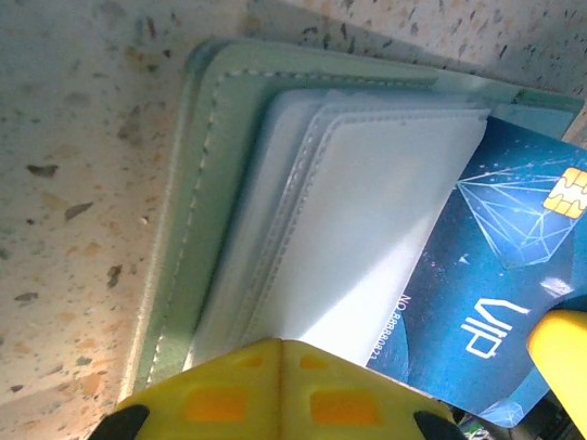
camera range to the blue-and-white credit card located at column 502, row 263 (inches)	4.5
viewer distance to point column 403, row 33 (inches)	3.1
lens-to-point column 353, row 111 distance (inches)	2.5
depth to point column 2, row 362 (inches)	2.4
